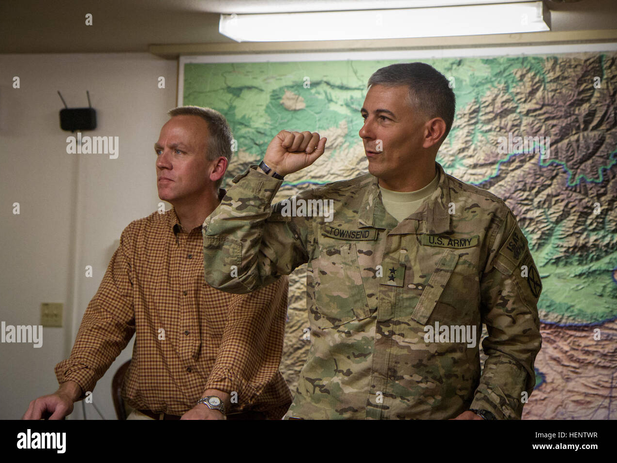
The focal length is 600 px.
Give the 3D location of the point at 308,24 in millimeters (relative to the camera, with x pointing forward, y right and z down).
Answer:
(2506, 0, -858)

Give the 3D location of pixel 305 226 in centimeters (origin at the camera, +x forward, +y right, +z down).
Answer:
(153, -1, -1)

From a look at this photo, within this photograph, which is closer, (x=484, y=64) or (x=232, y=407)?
(x=232, y=407)

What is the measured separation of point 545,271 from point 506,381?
142cm

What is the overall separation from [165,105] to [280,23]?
82 cm

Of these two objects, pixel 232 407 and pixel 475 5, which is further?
pixel 475 5

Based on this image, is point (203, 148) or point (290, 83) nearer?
point (203, 148)

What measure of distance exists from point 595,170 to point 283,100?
1.47m

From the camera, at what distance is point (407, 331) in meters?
1.42

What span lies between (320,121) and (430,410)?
1.78 m

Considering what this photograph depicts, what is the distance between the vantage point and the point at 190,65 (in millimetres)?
2964

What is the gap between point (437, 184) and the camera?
5.10 ft

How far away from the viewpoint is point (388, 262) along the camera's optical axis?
1.46 m

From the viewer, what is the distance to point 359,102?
9.39ft

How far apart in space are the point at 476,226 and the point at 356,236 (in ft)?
0.95

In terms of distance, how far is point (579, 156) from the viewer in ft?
8.87

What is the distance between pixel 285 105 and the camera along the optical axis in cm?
294

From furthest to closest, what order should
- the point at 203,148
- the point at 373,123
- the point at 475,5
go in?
the point at 475,5 → the point at 203,148 → the point at 373,123

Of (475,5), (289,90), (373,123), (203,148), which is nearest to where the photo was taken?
(373,123)

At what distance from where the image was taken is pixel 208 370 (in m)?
1.73

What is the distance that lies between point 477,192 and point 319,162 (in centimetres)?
142

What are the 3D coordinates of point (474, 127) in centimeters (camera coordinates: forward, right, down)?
(278, 77, -48)

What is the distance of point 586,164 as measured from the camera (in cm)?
270
